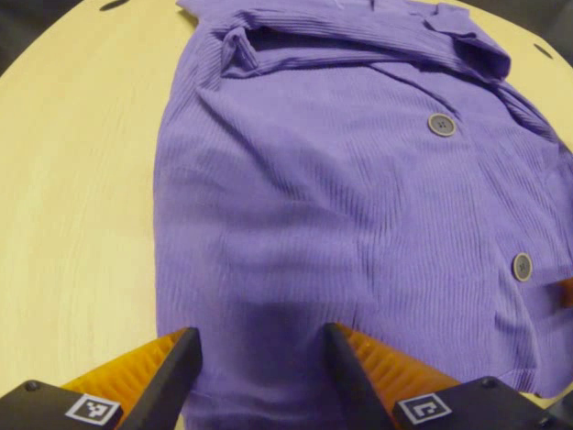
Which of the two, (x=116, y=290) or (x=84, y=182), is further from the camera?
(x=84, y=182)

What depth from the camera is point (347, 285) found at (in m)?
0.144

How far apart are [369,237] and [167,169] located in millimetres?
125

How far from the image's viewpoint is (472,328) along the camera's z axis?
0.133 metres

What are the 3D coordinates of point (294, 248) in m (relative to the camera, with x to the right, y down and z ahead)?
(0.004, 0.020, 0.150)

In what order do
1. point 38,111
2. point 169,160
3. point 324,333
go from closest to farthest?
point 324,333, point 169,160, point 38,111

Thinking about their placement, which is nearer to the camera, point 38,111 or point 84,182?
point 84,182

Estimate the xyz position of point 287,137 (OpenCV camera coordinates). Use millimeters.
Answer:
(1, -55, 175)

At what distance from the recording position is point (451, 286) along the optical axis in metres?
0.144

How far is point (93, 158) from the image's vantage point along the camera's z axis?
17.8 cm

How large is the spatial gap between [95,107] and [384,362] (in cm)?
29.1

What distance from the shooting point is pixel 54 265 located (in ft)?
0.472

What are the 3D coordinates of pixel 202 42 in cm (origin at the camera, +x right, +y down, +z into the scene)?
(-6.0, -14.6, 17.4)

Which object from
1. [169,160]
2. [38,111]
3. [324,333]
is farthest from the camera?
[38,111]

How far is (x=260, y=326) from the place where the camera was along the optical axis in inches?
5.29

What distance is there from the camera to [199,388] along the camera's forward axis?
0.391 feet

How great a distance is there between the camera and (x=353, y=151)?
0.579 feet

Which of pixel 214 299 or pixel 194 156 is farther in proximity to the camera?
pixel 194 156

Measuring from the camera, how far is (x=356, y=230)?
15.6 cm

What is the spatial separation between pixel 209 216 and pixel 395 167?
11.9 cm

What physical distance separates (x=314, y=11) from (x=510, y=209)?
232 millimetres

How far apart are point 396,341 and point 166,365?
4.42 inches

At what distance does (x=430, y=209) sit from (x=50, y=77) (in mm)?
419
